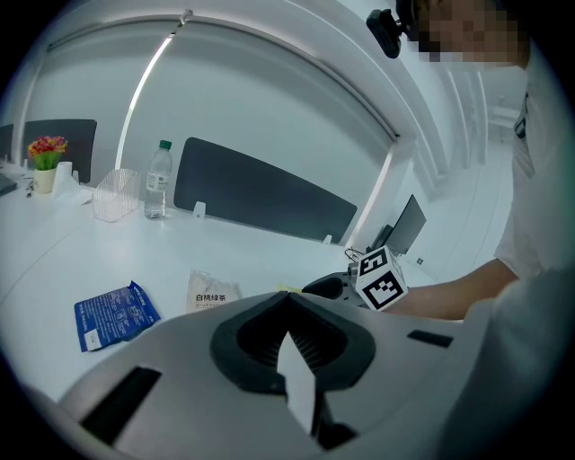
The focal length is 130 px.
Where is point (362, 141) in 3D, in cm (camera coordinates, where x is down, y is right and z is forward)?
(-61.8, 54.3, 81.9)

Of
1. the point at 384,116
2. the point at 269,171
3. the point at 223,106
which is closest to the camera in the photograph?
the point at 269,171

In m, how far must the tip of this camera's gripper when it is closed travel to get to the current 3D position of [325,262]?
0.43

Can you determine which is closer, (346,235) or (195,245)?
(195,245)

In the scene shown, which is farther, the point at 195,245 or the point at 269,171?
the point at 269,171

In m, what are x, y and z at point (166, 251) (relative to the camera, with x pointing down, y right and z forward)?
(0.054, -0.263, 0.236)

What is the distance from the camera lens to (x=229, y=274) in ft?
0.89

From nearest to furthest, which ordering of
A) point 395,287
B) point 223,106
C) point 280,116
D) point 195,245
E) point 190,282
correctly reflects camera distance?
1. point 395,287
2. point 190,282
3. point 195,245
4. point 223,106
5. point 280,116

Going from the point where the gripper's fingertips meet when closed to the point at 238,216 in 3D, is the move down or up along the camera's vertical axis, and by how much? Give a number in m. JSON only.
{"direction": "up", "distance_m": 0.088}

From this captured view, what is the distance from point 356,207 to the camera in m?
0.68

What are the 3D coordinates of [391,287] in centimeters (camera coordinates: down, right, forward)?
(9.0, 15.0, 15.9)

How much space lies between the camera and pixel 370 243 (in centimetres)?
100.3

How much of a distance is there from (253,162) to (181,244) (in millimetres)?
326

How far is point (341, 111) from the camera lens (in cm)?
68.6

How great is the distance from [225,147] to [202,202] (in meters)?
0.19

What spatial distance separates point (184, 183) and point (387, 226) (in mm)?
1232

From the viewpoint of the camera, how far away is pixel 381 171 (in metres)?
1.00

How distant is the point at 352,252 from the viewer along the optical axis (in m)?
0.78

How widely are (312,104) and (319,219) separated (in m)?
0.67

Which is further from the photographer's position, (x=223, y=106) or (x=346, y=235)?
(x=346, y=235)

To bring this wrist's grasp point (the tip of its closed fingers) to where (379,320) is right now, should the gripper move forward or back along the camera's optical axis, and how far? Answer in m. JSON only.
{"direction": "back", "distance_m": 0.060}

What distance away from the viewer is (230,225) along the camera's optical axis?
1.572 ft

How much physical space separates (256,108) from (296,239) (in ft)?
2.27

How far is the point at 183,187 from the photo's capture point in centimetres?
36.8

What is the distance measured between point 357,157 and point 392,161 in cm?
40.7

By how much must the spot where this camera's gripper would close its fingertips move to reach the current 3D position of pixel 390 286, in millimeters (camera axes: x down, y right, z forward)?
(33, 140, 50)

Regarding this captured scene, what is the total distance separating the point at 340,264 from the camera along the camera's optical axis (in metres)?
0.54
